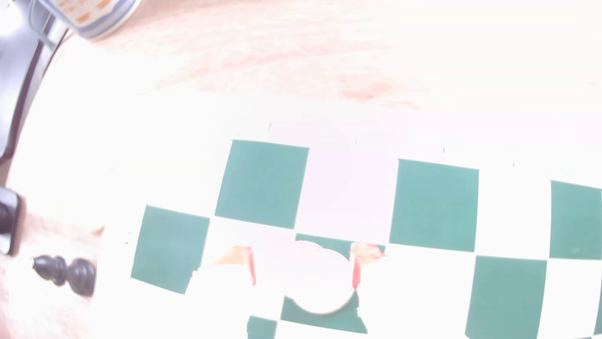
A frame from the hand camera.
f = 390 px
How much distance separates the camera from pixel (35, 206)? roughly 18.3 centimetres
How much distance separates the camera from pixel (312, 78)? roughly 18.4 centimetres
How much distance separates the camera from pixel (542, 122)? roughly 16.1 centimetres
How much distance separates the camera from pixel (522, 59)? roughly 17.4 centimetres
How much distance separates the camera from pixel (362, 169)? roughly 16.4 centimetres
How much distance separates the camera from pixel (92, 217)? roughly 17.4 centimetres
